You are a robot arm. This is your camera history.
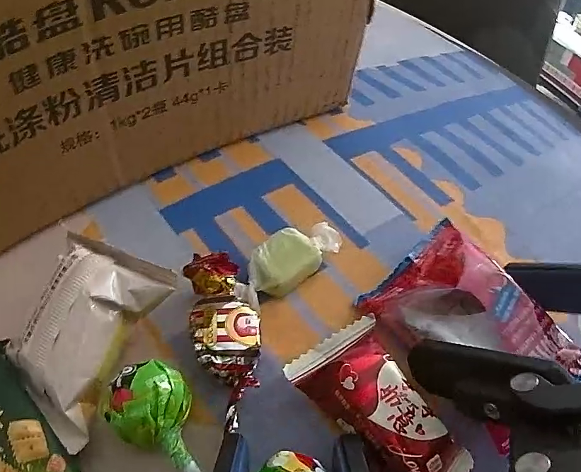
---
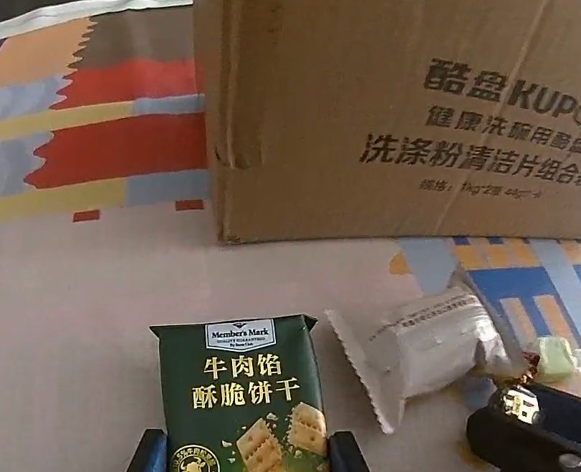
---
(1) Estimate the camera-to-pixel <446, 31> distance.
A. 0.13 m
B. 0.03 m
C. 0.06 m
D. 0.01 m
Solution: A. 0.13 m
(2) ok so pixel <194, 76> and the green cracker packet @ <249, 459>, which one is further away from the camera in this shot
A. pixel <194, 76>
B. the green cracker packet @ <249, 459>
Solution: A. pixel <194, 76>
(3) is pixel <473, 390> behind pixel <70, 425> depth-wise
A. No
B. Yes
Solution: B. Yes
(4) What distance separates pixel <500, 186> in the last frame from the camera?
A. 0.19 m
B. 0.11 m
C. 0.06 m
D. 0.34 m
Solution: A. 0.19 m
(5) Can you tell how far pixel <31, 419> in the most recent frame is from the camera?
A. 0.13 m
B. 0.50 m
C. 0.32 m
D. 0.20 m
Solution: A. 0.13 m
